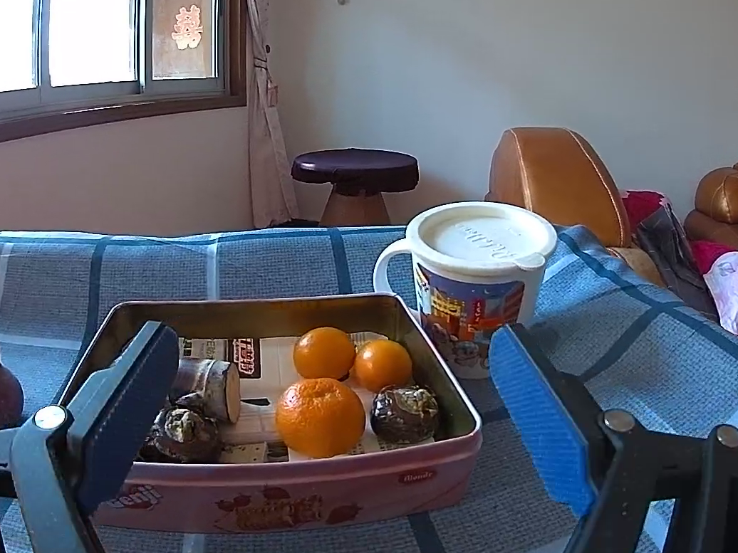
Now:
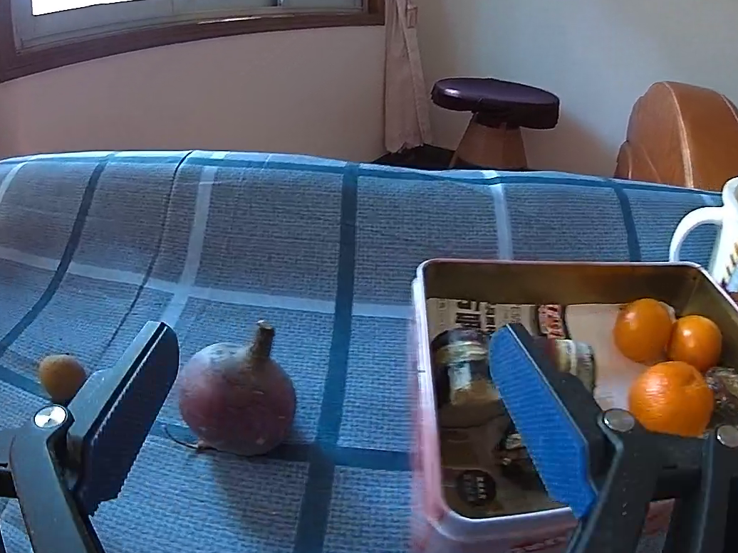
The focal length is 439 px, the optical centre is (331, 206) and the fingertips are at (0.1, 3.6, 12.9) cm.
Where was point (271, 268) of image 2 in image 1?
[42, 318]
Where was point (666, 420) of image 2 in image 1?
[295, 428]
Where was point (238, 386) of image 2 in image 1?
out of view
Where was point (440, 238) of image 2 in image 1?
[160, 290]
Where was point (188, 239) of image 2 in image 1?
out of view
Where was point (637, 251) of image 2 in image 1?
[347, 288]
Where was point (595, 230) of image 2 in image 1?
[303, 274]
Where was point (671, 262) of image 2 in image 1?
[367, 294]
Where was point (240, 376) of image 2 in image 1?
out of view
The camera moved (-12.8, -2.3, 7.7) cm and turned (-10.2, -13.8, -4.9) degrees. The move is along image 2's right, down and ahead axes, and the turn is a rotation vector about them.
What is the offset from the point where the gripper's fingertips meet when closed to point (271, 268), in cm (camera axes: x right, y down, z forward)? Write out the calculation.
Match in image 1: (42, 318)
Lens distortion: too large to triangulate
Depth by eye: about 28.4 cm
Right of the camera = (x - centre x) * depth / focal length = (271 - 331) * 28.4 / 439 = -3.9 cm
Down from the camera = (y - centre y) * depth / focal length = (268 - 206) * 28.4 / 439 = 4.0 cm
From the fingertips = (right, down, depth) - fingertips = (-3.9, 4.0, 28.4) - (0.1, 3.6, 12.9) = (-4.0, 0.4, 15.5) cm
If I closed now, would that point be between the fingertips? no
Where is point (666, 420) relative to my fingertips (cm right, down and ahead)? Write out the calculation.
Match in image 1: (295, 428)
Lens distortion: too large to triangulate
Depth by eye: about 13.7 cm
Right of the camera: about 15.2 cm
Down from the camera: about 9.7 cm
From the fingertips = (right, down, depth) - fingertips = (15.2, 9.7, 13.7) - (0.1, 3.6, 12.9) = (15.1, 6.1, 0.8) cm
If I closed now, would that point be between the fingertips? no
